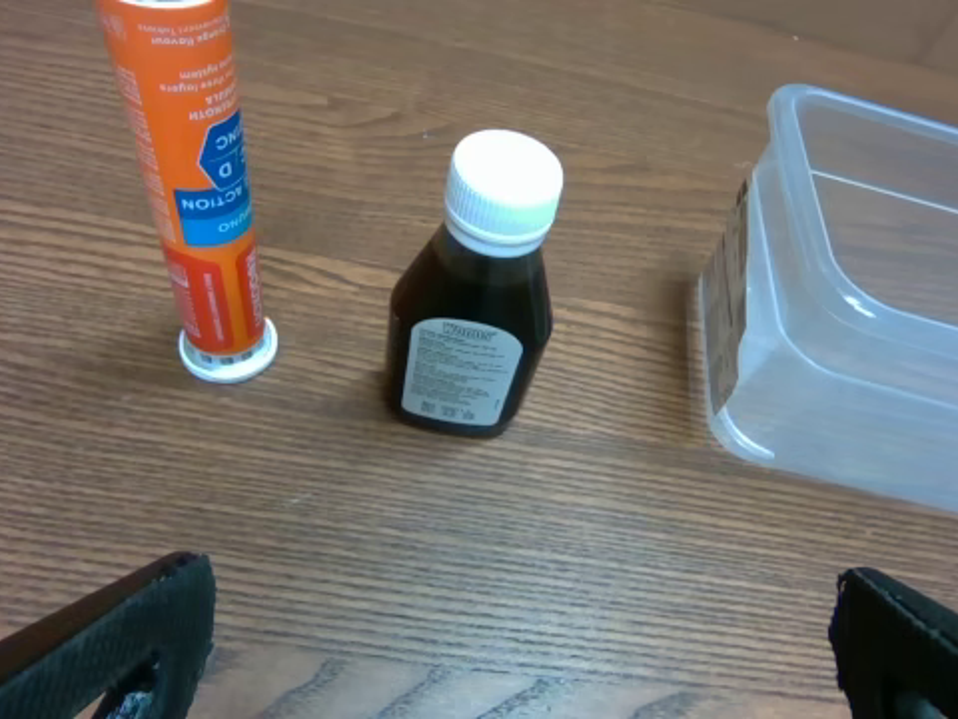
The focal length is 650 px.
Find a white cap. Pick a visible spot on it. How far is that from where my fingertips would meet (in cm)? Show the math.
Where the fingertips would meet: at (514, 591), depth ~ 9.5 cm
White cap: at (503, 190), depth ~ 16.0 cm
Forward = object depth - fingertip depth = 16.0 - 9.5 = 6.5 cm
Right of the fingertips ~ -0.3 cm
Down from the fingertips ~ -7.6 cm
Straight-line distance = sqrt(forward**2 + right**2 + down**2) = sqrt(6.5**2 + (-0.3)**2 + (-7.6)**2) = 10.0 cm
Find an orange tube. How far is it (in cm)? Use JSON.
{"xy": [192, 180], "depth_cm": 16.9}
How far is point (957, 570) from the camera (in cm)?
25.6
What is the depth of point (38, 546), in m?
0.189
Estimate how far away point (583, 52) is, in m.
0.448
